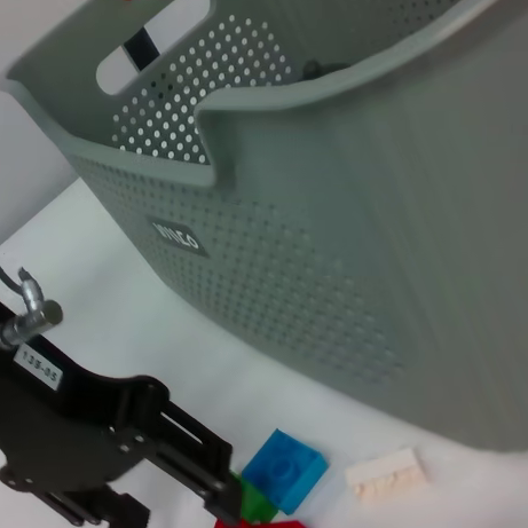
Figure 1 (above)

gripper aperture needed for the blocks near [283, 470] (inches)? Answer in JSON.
{"result_in": 1.3}
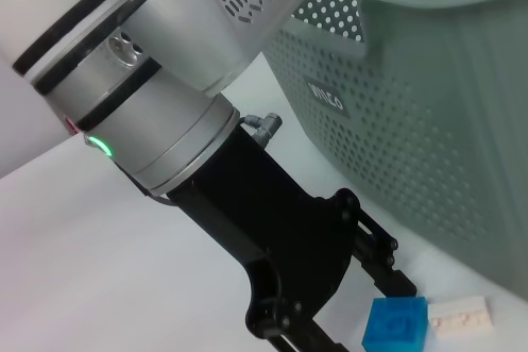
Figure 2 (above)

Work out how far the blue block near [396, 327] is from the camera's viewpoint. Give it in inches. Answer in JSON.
{"result_in": 14.0}
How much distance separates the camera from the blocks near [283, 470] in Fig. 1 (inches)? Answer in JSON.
{"result_in": 13.1}
